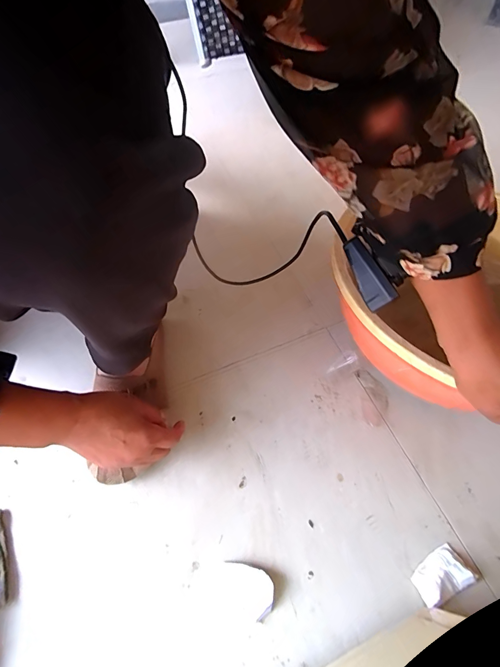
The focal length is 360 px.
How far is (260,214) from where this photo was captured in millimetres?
695

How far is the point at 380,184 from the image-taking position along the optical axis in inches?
10.14

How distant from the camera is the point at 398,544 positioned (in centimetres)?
43.0

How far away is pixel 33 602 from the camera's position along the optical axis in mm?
396

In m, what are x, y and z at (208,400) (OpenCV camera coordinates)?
(-0.059, 0.095, 0.516)

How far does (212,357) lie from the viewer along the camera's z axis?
56.5 cm

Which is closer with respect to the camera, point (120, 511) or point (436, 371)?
point (436, 371)

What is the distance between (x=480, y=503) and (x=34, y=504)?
555mm

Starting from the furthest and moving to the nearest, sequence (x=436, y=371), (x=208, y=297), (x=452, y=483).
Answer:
(x=208, y=297)
(x=452, y=483)
(x=436, y=371)

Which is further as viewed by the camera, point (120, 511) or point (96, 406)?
point (120, 511)

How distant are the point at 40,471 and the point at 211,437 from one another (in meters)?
0.221

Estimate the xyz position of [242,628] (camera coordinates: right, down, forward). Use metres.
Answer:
(-0.008, 0.313, 0.387)

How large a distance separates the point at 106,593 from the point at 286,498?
226mm

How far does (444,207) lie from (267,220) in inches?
17.52

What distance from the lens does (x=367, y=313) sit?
0.396m

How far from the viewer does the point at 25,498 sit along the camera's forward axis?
453 millimetres

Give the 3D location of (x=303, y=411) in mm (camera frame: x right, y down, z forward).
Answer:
(76, 110, 513)

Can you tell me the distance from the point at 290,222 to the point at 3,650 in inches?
27.45

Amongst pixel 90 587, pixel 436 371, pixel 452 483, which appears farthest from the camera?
pixel 452 483

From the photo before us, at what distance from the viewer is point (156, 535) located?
42.9cm

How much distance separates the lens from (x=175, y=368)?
1.770 feet

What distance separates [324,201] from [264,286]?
197 mm

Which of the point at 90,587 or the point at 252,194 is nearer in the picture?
the point at 90,587
